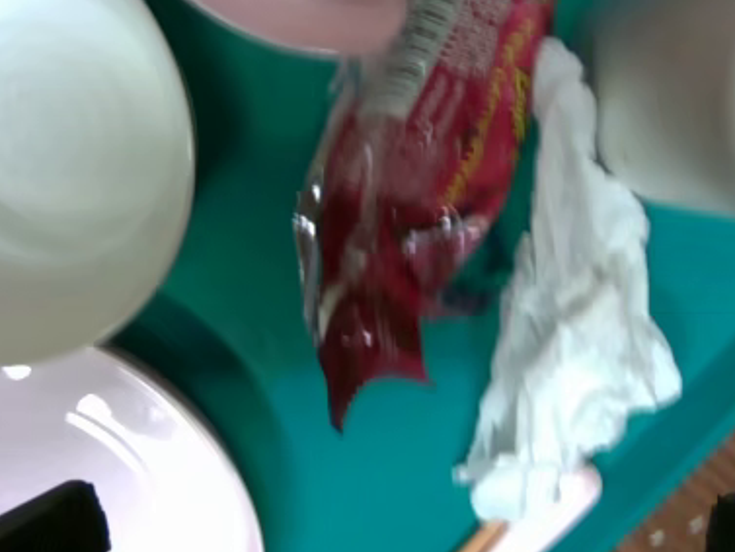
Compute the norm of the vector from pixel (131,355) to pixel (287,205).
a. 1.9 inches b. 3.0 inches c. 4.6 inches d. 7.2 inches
b. 3.0 inches

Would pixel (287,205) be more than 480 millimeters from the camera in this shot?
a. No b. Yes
a. No

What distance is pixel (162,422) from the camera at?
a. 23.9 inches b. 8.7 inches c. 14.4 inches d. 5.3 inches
b. 8.7 inches

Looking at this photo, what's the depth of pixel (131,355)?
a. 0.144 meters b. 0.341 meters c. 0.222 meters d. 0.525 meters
c. 0.222 meters

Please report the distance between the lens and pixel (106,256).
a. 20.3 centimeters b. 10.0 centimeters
a. 20.3 centimeters

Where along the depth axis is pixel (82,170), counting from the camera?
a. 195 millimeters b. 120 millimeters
a. 195 millimeters

